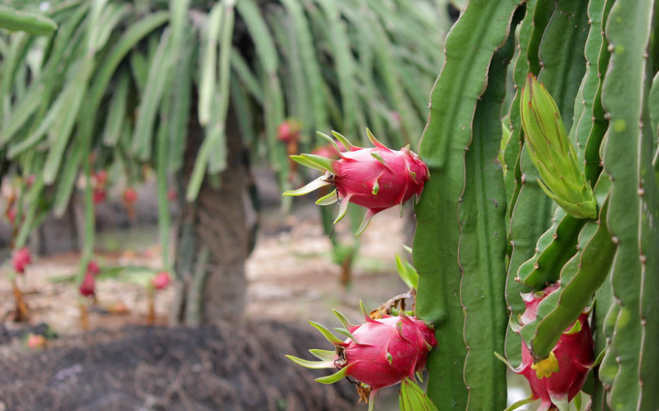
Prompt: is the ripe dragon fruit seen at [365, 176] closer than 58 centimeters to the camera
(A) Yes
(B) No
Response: (B)

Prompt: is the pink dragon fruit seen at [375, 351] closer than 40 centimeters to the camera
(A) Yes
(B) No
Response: (B)

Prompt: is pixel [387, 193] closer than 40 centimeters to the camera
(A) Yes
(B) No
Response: (B)

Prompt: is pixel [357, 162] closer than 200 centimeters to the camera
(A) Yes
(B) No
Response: (A)

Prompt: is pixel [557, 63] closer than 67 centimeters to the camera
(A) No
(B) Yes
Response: (A)

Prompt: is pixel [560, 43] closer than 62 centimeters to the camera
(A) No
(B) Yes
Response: (A)

